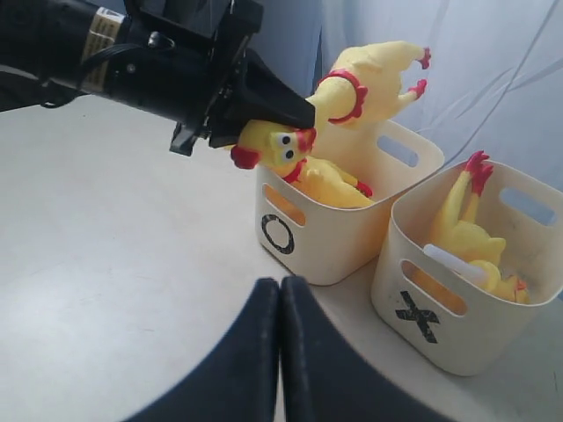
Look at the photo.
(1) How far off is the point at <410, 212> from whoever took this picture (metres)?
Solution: About 0.54 m
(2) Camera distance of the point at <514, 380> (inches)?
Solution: About 20 in
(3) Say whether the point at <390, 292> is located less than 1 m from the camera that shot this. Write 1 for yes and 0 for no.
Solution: 1
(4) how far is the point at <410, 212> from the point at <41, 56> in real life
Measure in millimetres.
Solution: About 420 mm
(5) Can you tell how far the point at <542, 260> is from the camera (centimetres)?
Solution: About 59 cm
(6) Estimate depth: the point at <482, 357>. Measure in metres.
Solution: About 0.46 m
